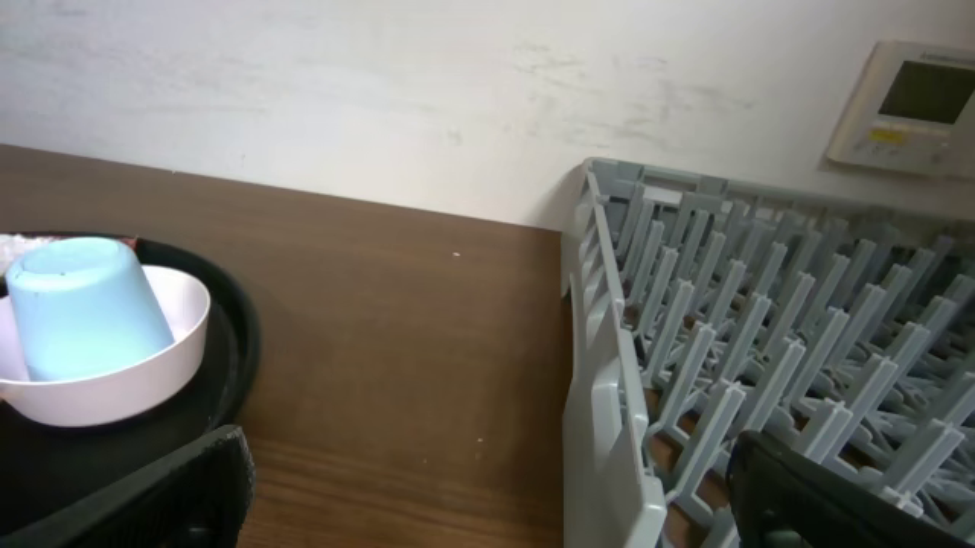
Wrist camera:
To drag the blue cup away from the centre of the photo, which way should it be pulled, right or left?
Left
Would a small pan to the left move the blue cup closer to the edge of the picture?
No
